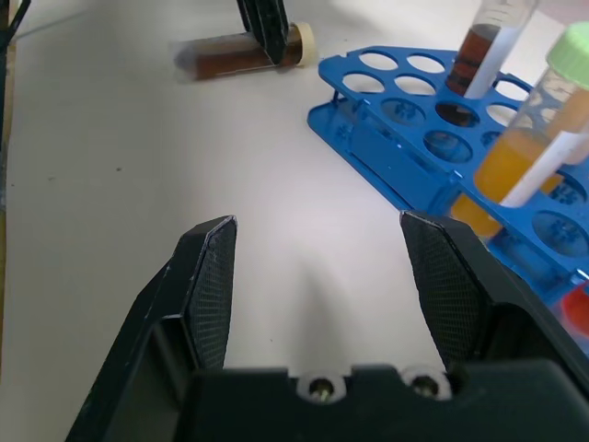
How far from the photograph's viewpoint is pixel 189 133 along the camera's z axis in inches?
9.16

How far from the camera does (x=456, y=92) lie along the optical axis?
232 mm

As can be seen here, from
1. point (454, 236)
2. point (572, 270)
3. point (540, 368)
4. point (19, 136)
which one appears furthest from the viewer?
point (19, 136)

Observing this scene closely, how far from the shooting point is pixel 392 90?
224 mm

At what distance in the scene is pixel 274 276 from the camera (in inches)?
7.02

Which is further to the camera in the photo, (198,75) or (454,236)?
(198,75)

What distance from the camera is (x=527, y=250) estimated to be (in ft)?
0.587

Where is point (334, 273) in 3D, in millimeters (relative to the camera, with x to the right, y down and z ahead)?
(23, 27, 185)

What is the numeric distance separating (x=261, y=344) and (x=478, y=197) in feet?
0.408

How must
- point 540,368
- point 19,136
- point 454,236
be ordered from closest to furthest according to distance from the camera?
point 540,368
point 454,236
point 19,136

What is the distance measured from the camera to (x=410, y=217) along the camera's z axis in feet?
0.339

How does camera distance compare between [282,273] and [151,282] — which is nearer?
[151,282]

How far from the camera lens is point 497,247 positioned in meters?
0.189

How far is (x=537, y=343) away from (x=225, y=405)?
5.2 cm

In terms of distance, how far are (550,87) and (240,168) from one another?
0.512 feet

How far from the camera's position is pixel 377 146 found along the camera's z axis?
0.716 feet

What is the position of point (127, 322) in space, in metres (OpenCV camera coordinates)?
(-0.028, 0.018, 0.063)

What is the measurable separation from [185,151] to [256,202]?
5.8 cm

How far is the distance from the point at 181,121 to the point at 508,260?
0.209 m

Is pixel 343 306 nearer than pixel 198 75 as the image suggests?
Yes

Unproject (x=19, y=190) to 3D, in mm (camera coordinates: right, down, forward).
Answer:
(-143, -16, 192)

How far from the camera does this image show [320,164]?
0.770 feet

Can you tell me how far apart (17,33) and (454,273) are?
357 mm
